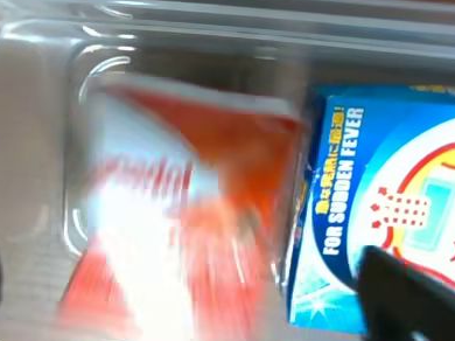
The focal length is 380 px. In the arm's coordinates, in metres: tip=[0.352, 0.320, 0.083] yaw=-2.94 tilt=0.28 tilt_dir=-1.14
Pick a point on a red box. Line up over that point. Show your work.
Red box: at (181, 208)
Spot straight below the gripper: (187, 203)
Offset right in the picture ≈ -0.002 m
Offset up in the picture ≈ -0.002 m
Picture right, in the arm's axes = (cos(yaw), sin(yaw)) = (cos(-2.94), sin(-2.94)) = (-0.980, -0.200)
Picture up, in the arm's axes = (-sin(yaw), cos(yaw)) = (0.200, -0.980)
Move = offset right · picture right + offset up · picture up = -0.002 · (-0.980, -0.200) + (-0.002) · (0.200, -0.980) = (0.002, 0.002) m
Target = tip + move = (0.352, 0.320) + (0.002, 0.002) = (0.354, 0.322) m
Distance to move = √(0.002² + 0.002²) = 0.003 m
Lined up to begin with (within 0.02 m)? 0.003 < 0.02, so yes
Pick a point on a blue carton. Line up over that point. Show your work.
Blue carton: at (439, 185)
Spot straight below the gripper: (187, 203)
Offset right in the picture ≈ 0.097 m
Offset up in the picture ≈ 0.010 m
Picture right, in the arm's axes = (cos(yaw), sin(yaw)) = (cos(-2.94), sin(-2.94)) = (-0.980, -0.200)
Picture up, in the arm's axes = (-sin(yaw), cos(yaw)) = (0.200, -0.980)
Move = offset right · picture right + offset up · picture up = 0.097 · (-0.980, -0.200) + 0.010 · (0.200, -0.980) = (-0.093, -0.029) m
Target = tip + move = (0.352, 0.320) + (-0.093, -0.029) = (0.259, 0.291) m
Distance to move = √((-0.093)² + (-0.029)²) = 0.097 m
Lined up to begin with (within 0.02 m)? 0.097 ≥ 0.02, so no
